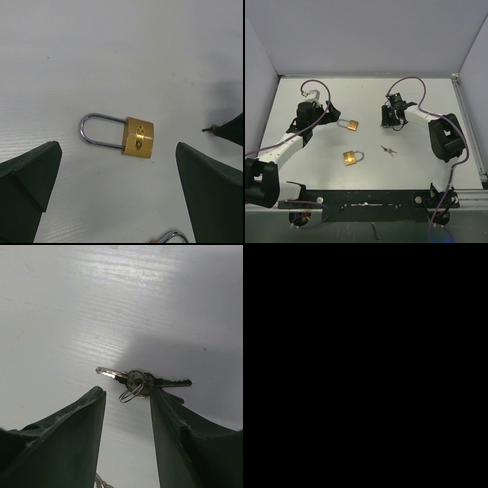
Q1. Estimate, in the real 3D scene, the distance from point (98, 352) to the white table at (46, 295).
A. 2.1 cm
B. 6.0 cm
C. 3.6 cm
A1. B

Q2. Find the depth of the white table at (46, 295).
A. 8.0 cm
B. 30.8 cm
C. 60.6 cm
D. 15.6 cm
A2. D

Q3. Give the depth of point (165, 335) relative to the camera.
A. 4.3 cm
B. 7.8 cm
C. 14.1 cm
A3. C

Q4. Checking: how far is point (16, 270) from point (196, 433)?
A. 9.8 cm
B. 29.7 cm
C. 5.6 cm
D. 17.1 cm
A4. D

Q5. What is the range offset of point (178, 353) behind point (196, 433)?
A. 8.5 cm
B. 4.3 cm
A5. A

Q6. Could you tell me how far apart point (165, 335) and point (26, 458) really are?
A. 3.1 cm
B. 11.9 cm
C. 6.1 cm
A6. B

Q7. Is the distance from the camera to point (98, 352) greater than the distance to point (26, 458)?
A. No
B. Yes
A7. B

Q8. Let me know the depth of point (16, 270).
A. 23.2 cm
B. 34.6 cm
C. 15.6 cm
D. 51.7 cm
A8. C

